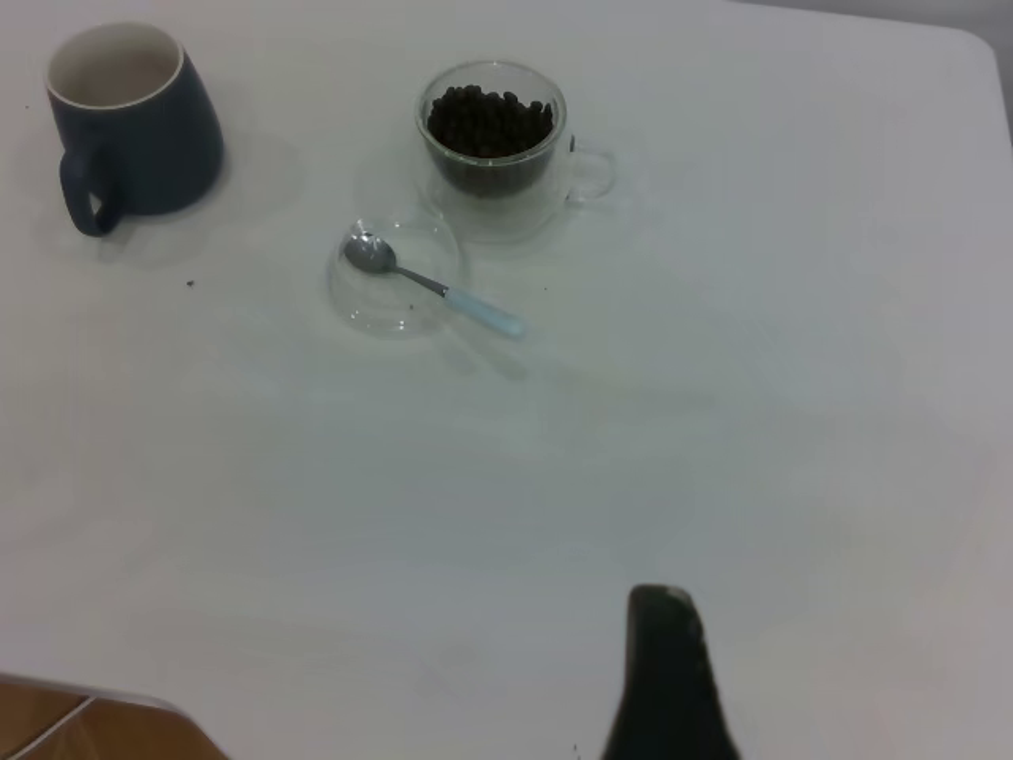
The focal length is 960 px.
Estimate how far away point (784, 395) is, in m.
0.55
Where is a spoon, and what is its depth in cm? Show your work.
Location: (371, 254)
Opposite edges: (346, 240), (514, 338)
Apparent span = √((514 - 346)² + (338 - 240)²) = 194 px
Real span ≈ 12.3 cm
Distance from the camera = focal length × real span / apparent span = 960 × 12.3 / 194 = 60.9 cm
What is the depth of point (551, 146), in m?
0.55
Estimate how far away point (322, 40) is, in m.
0.70
